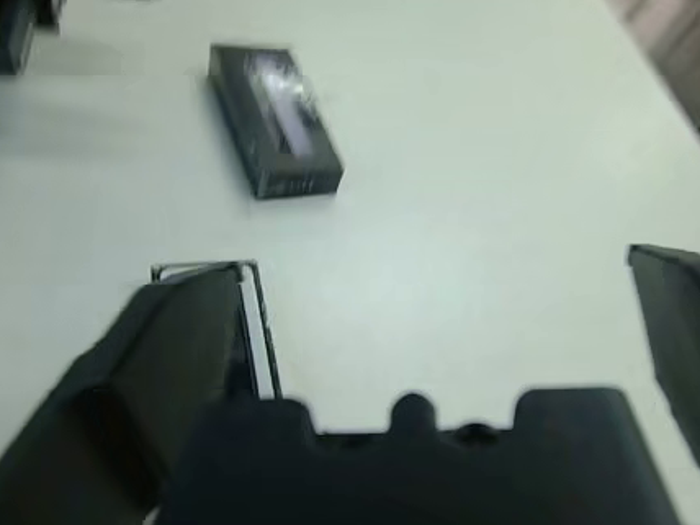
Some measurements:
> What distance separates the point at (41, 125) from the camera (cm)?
Around 29.1 centimeters.
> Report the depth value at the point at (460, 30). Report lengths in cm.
Maybe 46.7 centimeters.
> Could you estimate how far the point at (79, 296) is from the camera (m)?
Estimated at 0.248 meters.
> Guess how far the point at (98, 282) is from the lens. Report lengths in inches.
It's 10.0 inches away.
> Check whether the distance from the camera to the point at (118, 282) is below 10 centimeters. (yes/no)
no
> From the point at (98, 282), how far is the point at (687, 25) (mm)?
The distance is about 3210 millimeters.
